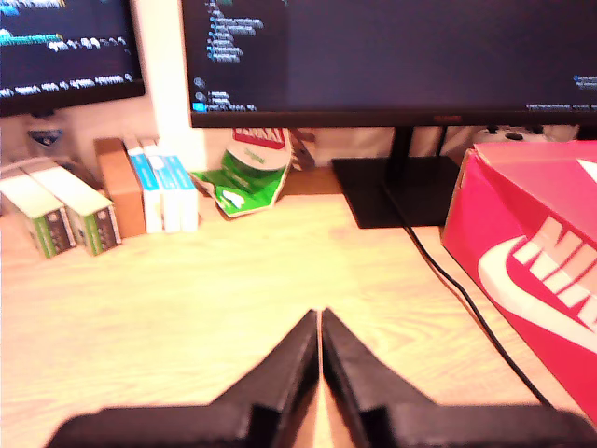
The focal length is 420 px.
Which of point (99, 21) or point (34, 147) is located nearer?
point (99, 21)

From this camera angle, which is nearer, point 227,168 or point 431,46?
point 431,46

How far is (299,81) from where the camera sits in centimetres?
42.7

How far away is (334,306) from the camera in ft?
1.26

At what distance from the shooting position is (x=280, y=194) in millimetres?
553

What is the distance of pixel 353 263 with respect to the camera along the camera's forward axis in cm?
43.7

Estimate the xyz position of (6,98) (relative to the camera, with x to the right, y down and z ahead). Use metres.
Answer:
(-0.273, -0.121, 0.381)

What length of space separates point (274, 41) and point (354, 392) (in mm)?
389

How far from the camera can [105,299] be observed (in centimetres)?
37.6

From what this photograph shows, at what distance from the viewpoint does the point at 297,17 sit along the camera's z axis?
39.7cm

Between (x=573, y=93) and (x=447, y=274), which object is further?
(x=573, y=93)

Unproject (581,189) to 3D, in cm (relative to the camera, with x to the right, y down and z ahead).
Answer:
(22.9, -3.6, 35.7)

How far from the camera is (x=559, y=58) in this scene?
0.46 metres

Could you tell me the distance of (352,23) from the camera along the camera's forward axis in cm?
40.7

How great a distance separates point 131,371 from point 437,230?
0.35m

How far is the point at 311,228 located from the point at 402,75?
0.19 metres

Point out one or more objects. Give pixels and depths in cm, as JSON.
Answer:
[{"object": "green packet", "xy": [244, 182], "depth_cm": 54.6}, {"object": "shoebox", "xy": [536, 272], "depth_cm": 34.4}]

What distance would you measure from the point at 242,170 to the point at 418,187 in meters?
0.24
